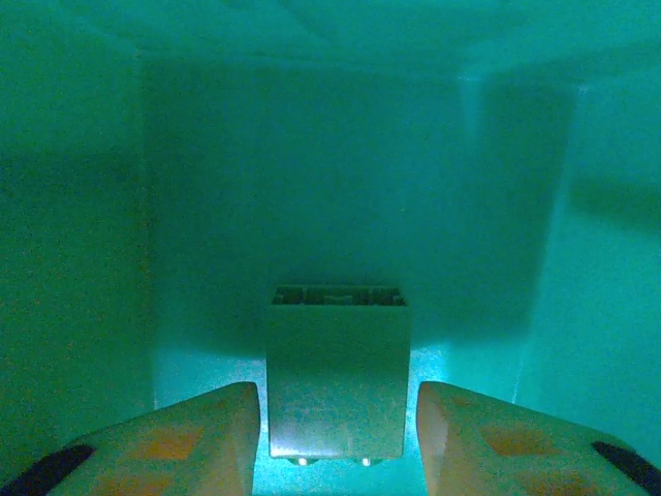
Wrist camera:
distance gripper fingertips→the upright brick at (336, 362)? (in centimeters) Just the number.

1.2

